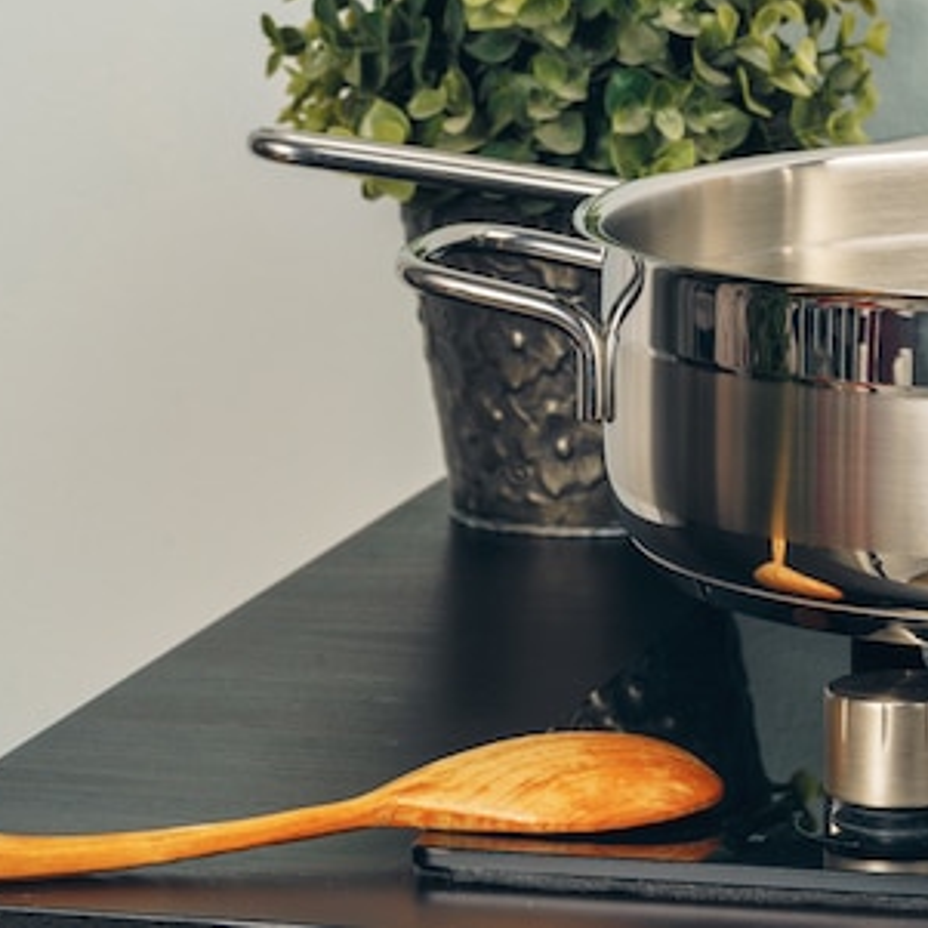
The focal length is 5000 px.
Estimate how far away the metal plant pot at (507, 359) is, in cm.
173.5
